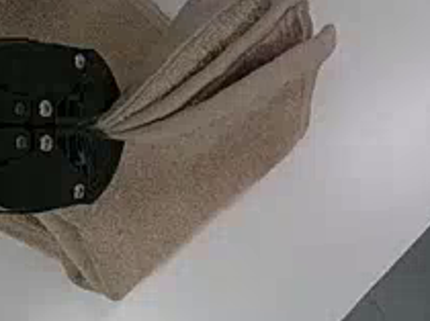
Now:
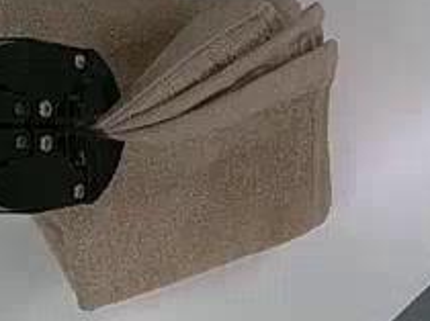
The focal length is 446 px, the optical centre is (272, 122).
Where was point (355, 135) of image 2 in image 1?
[326, 91]
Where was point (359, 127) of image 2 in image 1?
[330, 82]
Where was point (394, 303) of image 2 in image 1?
[381, 262]
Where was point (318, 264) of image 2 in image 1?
[299, 228]
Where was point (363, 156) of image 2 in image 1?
[337, 112]
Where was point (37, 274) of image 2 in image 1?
out of view
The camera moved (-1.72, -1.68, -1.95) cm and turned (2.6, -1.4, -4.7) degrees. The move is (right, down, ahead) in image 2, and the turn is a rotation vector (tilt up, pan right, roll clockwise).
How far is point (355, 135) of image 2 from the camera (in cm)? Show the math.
In image 1: (326, 91)
Lens distortion: small
With the camera's turn undone = (326, 91) rotated by (-2.6, 1.4, 4.7) degrees = (339, 116)
Parallax in y = 116 - 135 = -19 px
Pixels from centre = 116 - 122 = -6 px
Depth = (focal length × move down - pixels from centre × move ahead) / parallax = (446 × (-1.68) - (-6) × (-1.95)) / (-19) = (-749.28 - 11.7) / (-19) = -760.98 / (-19) = 40.1 cm
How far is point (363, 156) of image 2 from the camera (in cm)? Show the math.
In image 1: (337, 112)
Lens distortion: small
With the camera's turn undone = (337, 112) rotated by (-2.6, 1.4, 4.7) degrees = (348, 138)
Parallax in y = 138 - 156 = -18 px
Pixels from centre = 138 - 122 = 16 px
Depth = (focal length × move down - pixels from centre × move ahead) / parallax = (446 × (-1.68) - 16 × (-1.95)) / (-18) = (-749.28 - (-31.2)) / (-18) = -718.08 / (-18) = 39.9 cm
